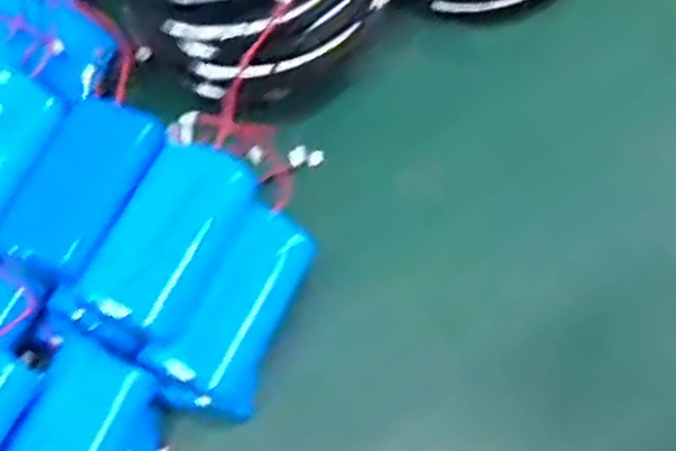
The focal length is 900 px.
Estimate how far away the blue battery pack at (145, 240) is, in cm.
31.1
